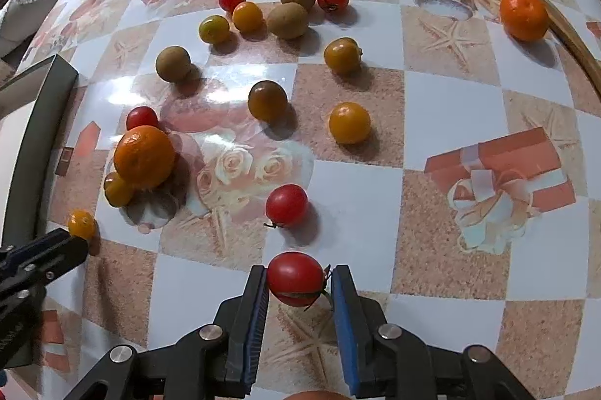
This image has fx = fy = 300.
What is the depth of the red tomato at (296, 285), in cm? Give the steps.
Physical size ≈ 2.2 cm
Opposite edges: (296, 251), (296, 307)
Size in pixels = 307 - 251 = 56 px
Depth = focal length · physical size / size in pixels = 300 · 2.2 / 56 = 11.8 cm
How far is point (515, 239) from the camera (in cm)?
13.1
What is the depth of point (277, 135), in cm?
16.7
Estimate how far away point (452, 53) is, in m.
0.16
